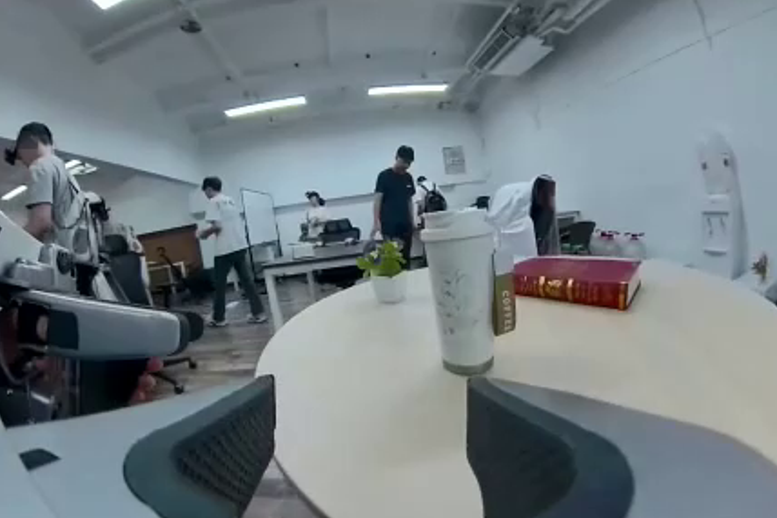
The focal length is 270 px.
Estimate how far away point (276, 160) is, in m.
5.24
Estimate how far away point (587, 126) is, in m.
2.65
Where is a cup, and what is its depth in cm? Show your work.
Location: (460, 289)
Edge pixels: (433, 296), (492, 287)
Size in pixels = √((492 − 433)² + (296 − 287)²) = 60 px
True size ≈ 6.9 cm
Distance from the camera = focal length × true size ÷ size in pixels = 270 × 6.9 ÷ 60 = 31.1 cm
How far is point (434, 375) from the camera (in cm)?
32.9
